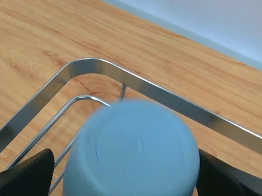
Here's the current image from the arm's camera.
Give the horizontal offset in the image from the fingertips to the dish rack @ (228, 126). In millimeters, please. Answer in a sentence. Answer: For the fingers to line up with the dish rack @ (228, 126), the hand should shift 60 mm to the right.
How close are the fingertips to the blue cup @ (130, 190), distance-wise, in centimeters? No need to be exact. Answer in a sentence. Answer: The distance separating the blue cup @ (130, 190) from the fingertips is 6 cm.
